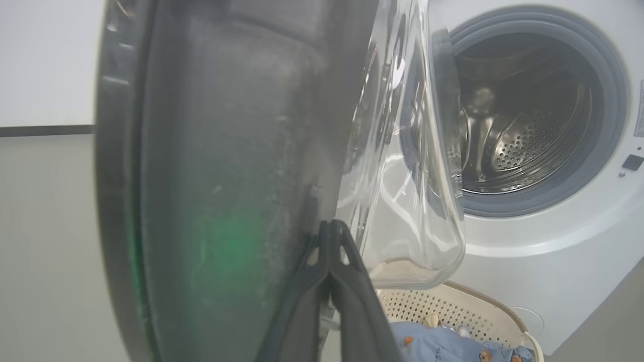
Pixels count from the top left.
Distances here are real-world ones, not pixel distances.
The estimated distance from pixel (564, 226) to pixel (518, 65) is 0.280 m.
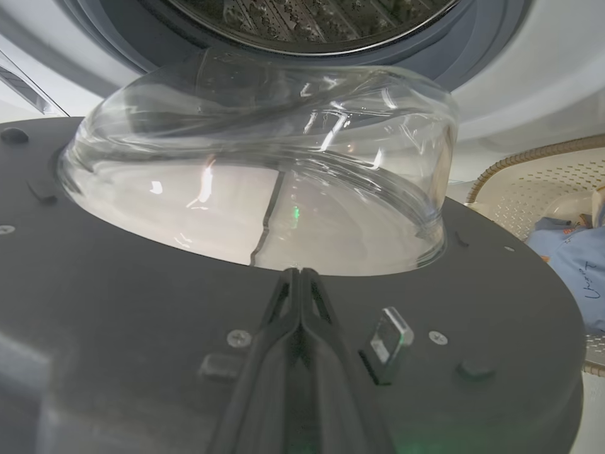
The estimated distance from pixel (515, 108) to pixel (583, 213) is 0.243 m.
